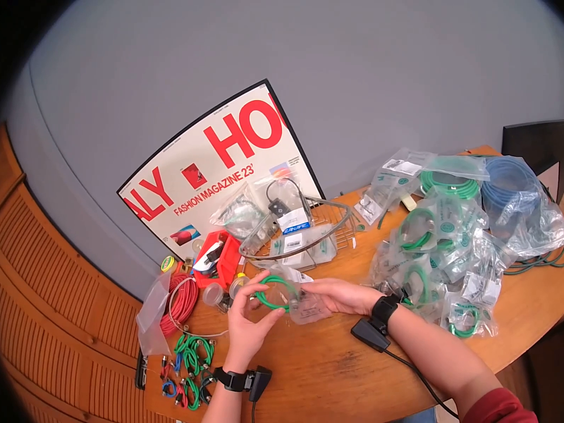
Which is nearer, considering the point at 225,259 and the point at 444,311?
the point at 444,311

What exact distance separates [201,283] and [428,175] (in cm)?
69.4

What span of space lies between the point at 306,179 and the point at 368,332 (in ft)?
1.336

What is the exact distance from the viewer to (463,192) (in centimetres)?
36.0

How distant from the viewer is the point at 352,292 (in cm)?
33.5

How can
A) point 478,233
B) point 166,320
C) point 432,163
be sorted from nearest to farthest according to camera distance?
point 478,233 → point 432,163 → point 166,320

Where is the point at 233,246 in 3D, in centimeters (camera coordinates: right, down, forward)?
(-13.9, 9.6, 60.5)

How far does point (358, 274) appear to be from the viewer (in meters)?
0.423

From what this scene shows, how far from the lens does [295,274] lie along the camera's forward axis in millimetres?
368

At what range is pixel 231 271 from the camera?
1.909ft

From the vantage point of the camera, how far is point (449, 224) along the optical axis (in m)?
0.260

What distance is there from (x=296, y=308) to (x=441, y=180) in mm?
469

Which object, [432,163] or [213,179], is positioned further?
[213,179]

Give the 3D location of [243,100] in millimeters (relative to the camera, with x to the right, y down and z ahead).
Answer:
(-97, -261, 459)

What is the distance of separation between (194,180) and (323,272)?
42.5 cm

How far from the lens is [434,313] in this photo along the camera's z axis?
0.235m

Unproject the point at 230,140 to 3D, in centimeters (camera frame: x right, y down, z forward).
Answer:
(-13.2, -18.1, 52.0)

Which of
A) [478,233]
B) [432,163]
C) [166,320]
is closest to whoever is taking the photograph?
[478,233]

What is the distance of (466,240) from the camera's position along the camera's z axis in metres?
0.247

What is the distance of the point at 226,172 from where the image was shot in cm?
57.3

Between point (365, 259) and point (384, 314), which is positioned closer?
point (384, 314)

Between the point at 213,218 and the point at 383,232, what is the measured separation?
0.436 m

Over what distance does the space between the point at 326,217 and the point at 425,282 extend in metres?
0.349
